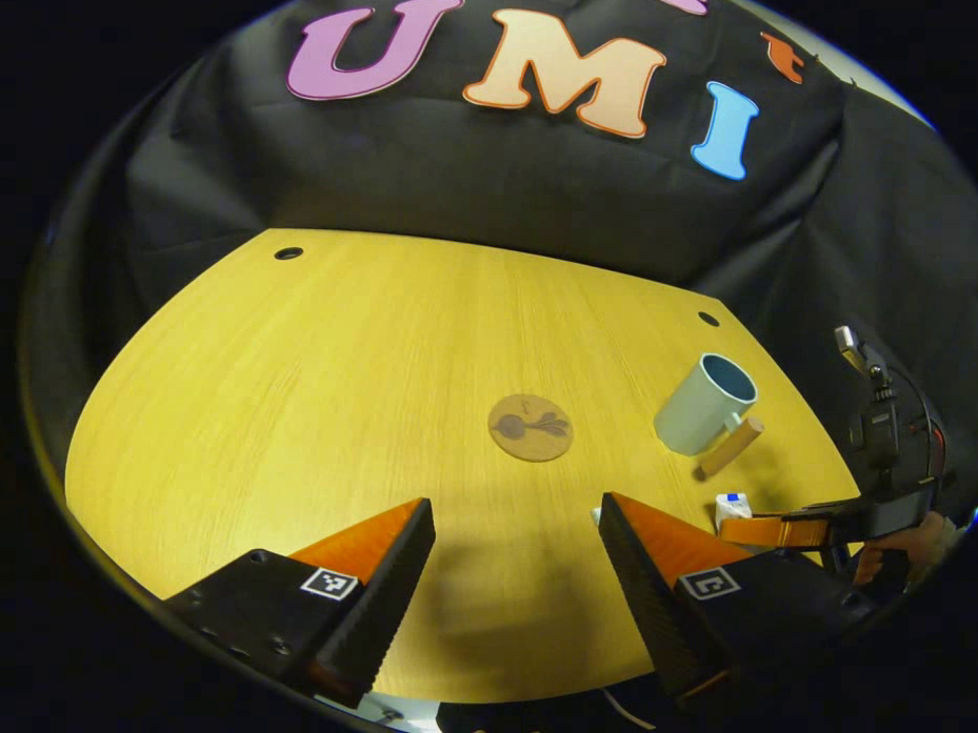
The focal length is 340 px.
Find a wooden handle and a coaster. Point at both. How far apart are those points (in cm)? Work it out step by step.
Wooden handle: at (753, 426), depth ~ 24.2 cm
Coaster: at (527, 421), depth ~ 32.2 cm
Difference across the image ~ 19.9 cm
Depth difference = 32.2 - 24.2 = 8.0 cm
Distance = sqrt(difference across the image**2 + depth difference**2) = sqrt(19.9**2 + 8.0**2) = 21.4 cm
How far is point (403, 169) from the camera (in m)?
0.483
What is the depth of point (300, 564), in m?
0.066
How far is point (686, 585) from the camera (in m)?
0.063
